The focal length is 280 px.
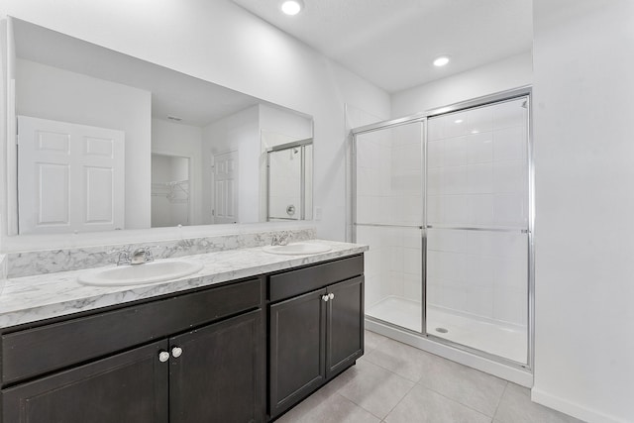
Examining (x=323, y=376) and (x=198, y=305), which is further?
(x=323, y=376)

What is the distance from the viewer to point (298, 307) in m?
1.55

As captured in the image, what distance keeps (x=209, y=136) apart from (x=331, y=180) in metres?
1.22

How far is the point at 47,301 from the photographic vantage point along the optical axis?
857mm

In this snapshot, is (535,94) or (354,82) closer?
(535,94)

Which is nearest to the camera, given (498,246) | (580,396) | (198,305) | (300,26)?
(198,305)

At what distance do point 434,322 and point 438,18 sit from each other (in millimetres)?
2716

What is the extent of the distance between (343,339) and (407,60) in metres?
2.59

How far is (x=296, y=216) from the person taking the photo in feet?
7.68

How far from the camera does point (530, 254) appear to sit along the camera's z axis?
1.78m

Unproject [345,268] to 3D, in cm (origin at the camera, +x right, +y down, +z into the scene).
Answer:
(19, 39, 186)

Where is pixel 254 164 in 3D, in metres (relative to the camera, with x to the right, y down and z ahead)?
(-0.46, -0.34, 2.03)

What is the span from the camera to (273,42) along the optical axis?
2146 mm

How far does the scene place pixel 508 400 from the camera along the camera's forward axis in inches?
66.1

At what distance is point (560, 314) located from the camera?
1.61 m

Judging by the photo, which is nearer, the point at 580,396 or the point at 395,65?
the point at 580,396

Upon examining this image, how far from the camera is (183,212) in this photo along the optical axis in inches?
66.7

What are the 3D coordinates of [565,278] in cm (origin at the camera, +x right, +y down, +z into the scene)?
(143, 39, 160)

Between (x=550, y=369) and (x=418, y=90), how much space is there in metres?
2.88

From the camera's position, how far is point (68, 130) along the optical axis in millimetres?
1279

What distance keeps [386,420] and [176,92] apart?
7.32ft

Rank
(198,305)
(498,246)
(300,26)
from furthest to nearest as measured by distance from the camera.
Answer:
(498,246), (300,26), (198,305)

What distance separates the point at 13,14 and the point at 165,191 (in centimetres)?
94
